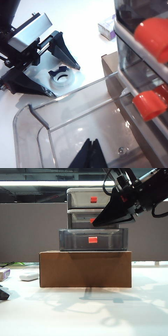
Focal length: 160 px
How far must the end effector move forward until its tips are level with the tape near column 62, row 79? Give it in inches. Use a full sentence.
The approach-axis offset between the TCP and the tape near column 62, row 79 is 9.2in.
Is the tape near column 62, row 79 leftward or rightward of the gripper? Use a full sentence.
The lateral correction needed for the tape near column 62, row 79 is to the left.
